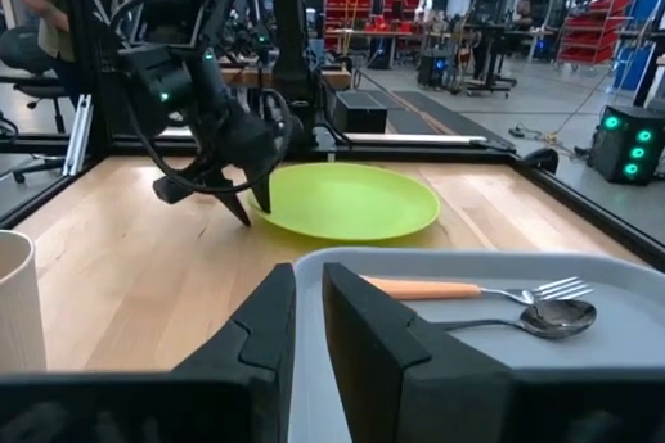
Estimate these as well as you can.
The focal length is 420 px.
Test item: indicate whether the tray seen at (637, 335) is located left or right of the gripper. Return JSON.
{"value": "right"}

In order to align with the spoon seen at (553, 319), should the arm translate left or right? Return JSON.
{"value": "right"}

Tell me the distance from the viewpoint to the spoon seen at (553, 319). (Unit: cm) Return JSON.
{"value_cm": 33.4}

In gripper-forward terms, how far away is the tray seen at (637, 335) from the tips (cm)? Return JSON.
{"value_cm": 17.8}

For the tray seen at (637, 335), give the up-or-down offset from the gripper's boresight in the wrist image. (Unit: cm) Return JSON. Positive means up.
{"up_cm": -15.5}

